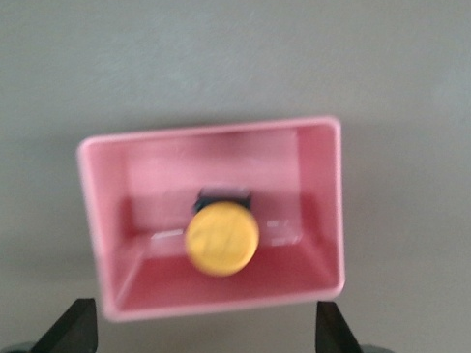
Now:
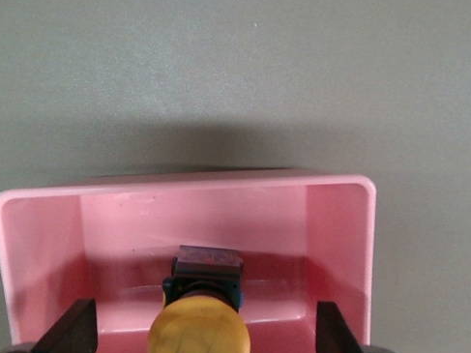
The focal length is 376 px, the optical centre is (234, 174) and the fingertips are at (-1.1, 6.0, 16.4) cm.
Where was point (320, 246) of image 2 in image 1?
[305, 180]
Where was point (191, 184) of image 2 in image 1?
[209, 130]
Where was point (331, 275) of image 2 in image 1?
[314, 202]
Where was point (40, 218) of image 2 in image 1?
[107, 159]
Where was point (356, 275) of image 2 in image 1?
[330, 196]
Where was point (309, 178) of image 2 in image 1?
[291, 121]
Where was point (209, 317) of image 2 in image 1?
[229, 215]
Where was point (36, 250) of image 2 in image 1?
[106, 183]
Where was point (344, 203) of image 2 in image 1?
[318, 143]
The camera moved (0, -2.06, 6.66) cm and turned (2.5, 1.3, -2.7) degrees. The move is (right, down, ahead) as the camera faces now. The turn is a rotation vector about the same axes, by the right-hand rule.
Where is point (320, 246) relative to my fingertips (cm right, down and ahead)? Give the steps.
In image 1: (305, 180)
Lens distortion: small
Without the rotation = (305, 180) rotated by (-2.5, -1.3, 2.7) degrees = (296, 200)
Shift in y = 200 - 246 = -46 px
Pixels from centre = 200 - 174 = 26 px
Depth = (focal length * move down - pixels from centre * move ahead) / shift = (376 * (-2.06) - 26 * 6.66) / (-46) = (-774.56 - 173.16) / (-46) = -947.72 / (-46) = 20.6 cm
Right of the camera = (x - centre x) * depth / focal length = (320 - 234) * 20.6 / 376 = 4.7 cm
Down from the camera = (y - centre y) * depth / focal length = (246 - 174) * 20.6 / 376 = 3.9 cm
From the fingertips = (right, down, depth) - fingertips = (4.7, 3.9, 20.6) - (-1.1, 6.0, 16.4) = (5.8, -2.1, 4.2) cm
Between the fingers? no
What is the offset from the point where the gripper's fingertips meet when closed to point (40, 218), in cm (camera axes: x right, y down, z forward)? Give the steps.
In image 1: (107, 159)
Lens distortion: small
Without the rotation = (107, 159) rotated by (-2.5, -1.3, 2.7) degrees = (98, 169)
Shift in x = 98 - 40 = 58 px
Pixels from centre = 98 - 234 = -136 px
Depth = (focal length * move right - pixels from centre * move ahead) / shift = (376 * 0 - (-136) * 6.66) / 58 = (0 - (-905.76)) / 58 = 905.76 / 58 = 15.6 cm
Right of the camera ~ -8.2 cm
Down from the camera ~ 1.8 cm
From the fingertips = (right, down, depth) - fingertips = (-8.2, 1.8, 15.6) - (-1.1, 6.0, 16.4) = (-7.1, -4.2, -0.8) cm
Between the fingers? no
